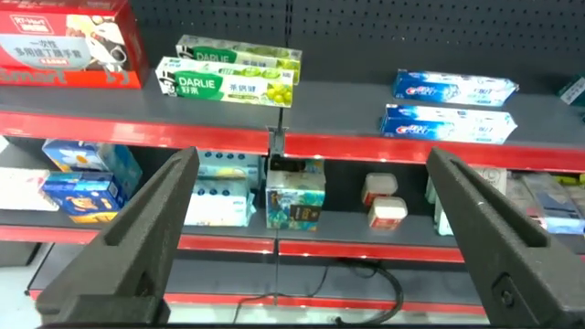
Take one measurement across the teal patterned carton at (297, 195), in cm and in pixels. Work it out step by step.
Actual size ≈ 12.8 cm
Opposite edges: (266, 195), (324, 195)
Apparent size = 324 - 266 = 58 px
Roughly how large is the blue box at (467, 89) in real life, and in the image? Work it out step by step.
Actual size ≈ 20.3 cm
Opposite edges: (394, 83), (510, 94)
Apparent size = √((510 - 394)² + (94 - 83)²) = 117 px
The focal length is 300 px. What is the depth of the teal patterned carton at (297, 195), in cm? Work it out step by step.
Distance from the camera = focal length × actual size / apparent size = 300 × 12.8 / 58 = 66.2 cm
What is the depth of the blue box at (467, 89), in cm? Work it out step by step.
Distance from the camera = focal length × actual size / apparent size = 300 × 20.3 / 117 = 52.1 cm
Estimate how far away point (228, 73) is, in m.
0.473
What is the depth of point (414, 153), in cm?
48.9
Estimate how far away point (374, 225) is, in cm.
81.8
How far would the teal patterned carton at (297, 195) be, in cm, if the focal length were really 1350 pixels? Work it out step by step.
Distance from the camera = focal length × actual size / apparent size = 1350 × 12.8 / 58 = 297.9 cm
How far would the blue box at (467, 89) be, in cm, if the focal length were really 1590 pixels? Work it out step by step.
Distance from the camera = focal length × actual size / apparent size = 1590 × 20.3 / 117 = 275.9 cm
